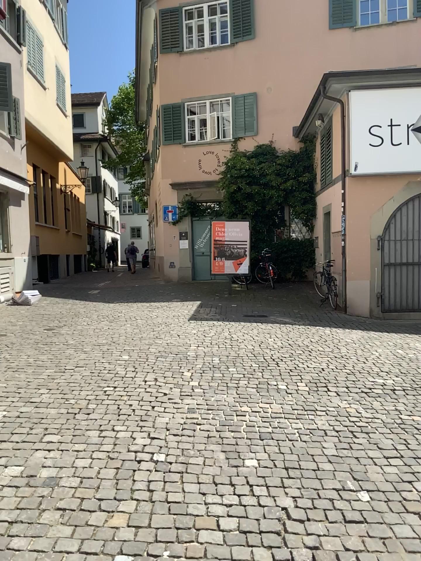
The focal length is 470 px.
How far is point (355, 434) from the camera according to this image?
3580 millimetres

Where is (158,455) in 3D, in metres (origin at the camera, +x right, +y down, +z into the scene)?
(-0.36, 1.18, 3.11)

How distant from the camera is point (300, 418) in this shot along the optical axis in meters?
3.89

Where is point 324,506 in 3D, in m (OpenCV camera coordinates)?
(0.63, 1.27, 2.60)

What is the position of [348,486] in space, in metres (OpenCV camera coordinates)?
(0.83, 1.25, 2.81)

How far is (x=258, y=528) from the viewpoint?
238 cm

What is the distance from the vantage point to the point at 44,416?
373cm

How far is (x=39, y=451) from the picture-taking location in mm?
3137

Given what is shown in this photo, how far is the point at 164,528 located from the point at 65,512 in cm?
54

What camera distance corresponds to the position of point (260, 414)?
13.0ft

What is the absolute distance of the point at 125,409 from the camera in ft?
12.8

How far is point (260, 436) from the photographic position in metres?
3.50

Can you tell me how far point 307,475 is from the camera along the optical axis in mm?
2928

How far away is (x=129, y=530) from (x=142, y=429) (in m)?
1.21
